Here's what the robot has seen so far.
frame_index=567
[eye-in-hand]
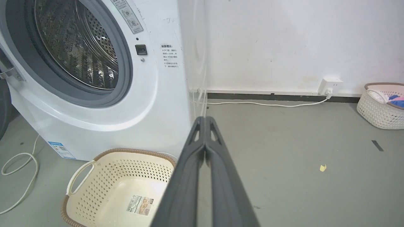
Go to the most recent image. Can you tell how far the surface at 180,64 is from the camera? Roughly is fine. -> Roughly 13 inches
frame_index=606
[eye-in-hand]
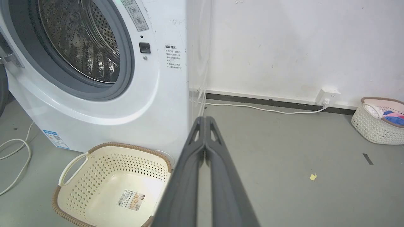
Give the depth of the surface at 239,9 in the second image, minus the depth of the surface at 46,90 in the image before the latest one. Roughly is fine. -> 9 inches
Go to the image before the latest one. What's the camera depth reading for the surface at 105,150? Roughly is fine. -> Roughly 22 inches
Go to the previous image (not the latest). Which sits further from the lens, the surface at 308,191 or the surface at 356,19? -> The surface at 356,19
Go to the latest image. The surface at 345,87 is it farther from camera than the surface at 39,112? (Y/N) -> Y
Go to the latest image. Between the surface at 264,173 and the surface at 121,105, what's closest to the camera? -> The surface at 121,105
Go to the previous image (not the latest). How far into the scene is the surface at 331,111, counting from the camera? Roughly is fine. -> Roughly 34 inches
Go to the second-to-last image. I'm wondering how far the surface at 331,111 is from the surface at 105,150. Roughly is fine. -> Roughly 45 inches
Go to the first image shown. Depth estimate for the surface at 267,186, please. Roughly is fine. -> Roughly 22 inches
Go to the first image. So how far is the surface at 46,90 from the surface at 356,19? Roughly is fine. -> Roughly 49 inches
